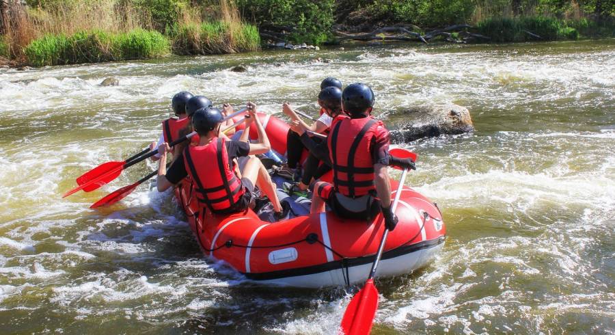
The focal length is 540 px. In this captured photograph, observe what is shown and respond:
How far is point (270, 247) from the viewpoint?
361 centimetres

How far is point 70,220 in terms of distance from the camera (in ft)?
16.7

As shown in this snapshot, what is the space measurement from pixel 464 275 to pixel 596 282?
0.85m

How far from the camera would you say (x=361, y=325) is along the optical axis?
2902mm

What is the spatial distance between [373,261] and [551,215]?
2135mm

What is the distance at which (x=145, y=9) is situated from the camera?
1692 centimetres

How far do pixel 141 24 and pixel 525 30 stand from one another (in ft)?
40.1

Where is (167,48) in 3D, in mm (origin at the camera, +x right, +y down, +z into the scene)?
(-4195, -3580, 16109)

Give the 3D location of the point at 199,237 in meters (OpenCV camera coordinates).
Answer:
(-0.86, 0.55, 4.24)

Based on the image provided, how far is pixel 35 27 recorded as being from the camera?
46.9 ft

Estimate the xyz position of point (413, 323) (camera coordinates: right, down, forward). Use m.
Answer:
(0.63, 0.93, 3.20)

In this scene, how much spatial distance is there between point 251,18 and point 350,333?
17.4 metres

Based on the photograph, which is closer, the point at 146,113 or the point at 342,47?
the point at 146,113

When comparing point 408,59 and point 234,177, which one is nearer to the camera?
point 234,177

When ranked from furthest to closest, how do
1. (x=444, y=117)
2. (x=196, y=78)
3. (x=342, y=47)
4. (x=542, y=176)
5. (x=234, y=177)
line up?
(x=342, y=47) > (x=196, y=78) > (x=444, y=117) > (x=542, y=176) > (x=234, y=177)

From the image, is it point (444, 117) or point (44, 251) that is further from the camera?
point (444, 117)

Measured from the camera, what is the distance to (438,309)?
3.34 m

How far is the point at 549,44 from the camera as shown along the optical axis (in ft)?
51.5

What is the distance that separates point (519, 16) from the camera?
18.1 m

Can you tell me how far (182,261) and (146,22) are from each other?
46.3 ft

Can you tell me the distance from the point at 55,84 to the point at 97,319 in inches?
366

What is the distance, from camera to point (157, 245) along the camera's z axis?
14.9 feet

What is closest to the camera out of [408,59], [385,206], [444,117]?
[385,206]
